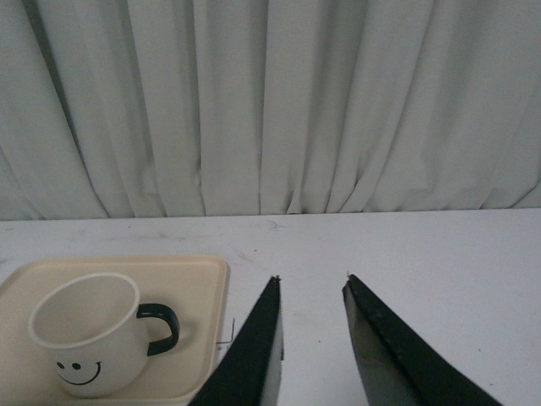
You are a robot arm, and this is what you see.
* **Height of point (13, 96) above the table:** 23.0 centimeters
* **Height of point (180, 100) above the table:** 21.9 centimeters
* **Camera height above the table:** 33.7 centimeters
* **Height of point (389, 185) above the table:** 6.6 centimeters
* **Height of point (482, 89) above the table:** 23.0 centimeters
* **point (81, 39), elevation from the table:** 29.9 centimeters
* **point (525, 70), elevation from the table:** 25.6 centimeters
